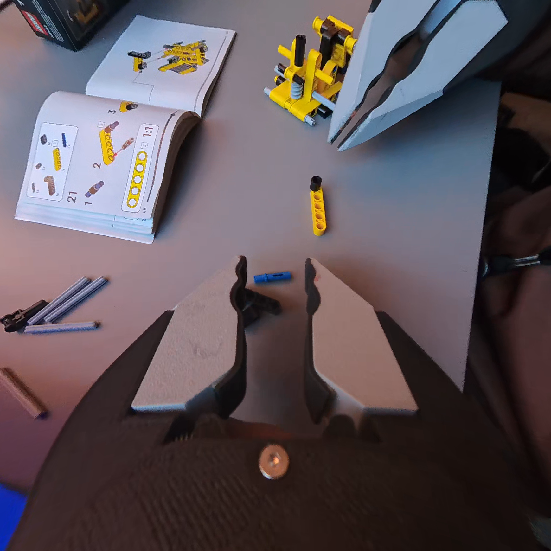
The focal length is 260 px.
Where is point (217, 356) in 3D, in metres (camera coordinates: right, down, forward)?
(-0.017, 0.024, 0.075)

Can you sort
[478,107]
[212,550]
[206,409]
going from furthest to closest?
[478,107] → [206,409] → [212,550]

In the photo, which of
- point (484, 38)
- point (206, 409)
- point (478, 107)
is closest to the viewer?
point (206, 409)

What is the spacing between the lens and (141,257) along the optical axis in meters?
0.17

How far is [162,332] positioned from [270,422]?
0.09m

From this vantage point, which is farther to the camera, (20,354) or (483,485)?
(20,354)

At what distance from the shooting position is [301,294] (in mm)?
166

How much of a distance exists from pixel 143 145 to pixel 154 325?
5.80 inches

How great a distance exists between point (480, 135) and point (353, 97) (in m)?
0.14

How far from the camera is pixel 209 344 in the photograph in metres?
0.08

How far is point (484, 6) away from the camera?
14.0 cm

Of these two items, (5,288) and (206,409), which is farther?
(5,288)

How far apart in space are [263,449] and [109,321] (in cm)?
14.7

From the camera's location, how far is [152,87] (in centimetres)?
22.1

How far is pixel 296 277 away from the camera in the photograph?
17.0 centimetres

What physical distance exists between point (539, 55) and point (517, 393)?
0.29 m

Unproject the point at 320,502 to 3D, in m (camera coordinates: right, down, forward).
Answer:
(0.008, 0.040, 0.043)

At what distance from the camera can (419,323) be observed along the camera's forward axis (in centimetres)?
16.1

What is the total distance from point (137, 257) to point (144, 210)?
0.105ft

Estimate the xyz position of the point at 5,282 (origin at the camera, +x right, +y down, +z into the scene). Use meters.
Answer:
(-0.173, 0.005, 0.165)

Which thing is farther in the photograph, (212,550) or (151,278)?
(151,278)

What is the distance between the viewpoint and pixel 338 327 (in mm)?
86

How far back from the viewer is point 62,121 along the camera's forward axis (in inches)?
7.24
